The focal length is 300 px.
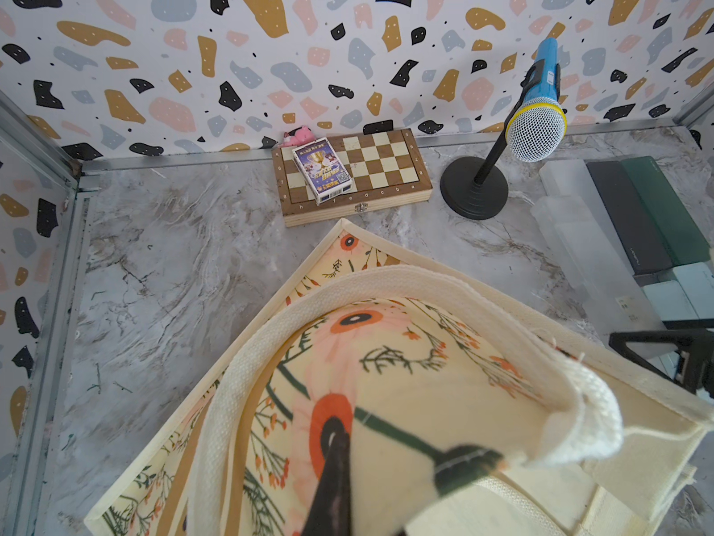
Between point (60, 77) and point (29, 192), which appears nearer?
point (60, 77)

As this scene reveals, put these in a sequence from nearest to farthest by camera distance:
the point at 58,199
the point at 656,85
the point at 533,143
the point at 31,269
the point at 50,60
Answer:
the point at 533,143, the point at 50,60, the point at 31,269, the point at 58,199, the point at 656,85

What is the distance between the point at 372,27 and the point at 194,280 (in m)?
0.405

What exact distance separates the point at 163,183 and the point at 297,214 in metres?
0.228

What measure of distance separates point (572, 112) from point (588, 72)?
0.079 m

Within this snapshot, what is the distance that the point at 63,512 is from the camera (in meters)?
0.319

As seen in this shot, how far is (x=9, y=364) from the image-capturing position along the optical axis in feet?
1.262

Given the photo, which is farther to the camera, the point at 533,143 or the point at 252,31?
the point at 252,31

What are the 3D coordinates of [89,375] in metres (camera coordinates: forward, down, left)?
(0.372, 0.126, 0.334)

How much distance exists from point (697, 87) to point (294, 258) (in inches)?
32.72

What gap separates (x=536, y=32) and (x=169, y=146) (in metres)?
0.595

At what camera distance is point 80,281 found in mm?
415

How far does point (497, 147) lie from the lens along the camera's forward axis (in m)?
0.437

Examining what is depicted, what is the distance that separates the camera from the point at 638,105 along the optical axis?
0.605m

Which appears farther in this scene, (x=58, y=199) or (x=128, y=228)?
(x=58, y=199)

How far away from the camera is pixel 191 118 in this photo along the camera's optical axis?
1.559 ft

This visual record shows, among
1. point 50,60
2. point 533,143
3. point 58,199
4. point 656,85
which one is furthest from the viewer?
point 656,85

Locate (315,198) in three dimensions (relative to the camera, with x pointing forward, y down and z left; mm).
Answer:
(455, -95, 63)

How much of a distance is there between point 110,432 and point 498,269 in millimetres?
559

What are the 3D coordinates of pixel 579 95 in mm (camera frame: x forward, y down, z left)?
(563, -297, -410)

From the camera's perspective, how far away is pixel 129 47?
38.4 cm

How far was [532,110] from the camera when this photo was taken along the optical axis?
29.3 cm

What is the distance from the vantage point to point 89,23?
358 millimetres
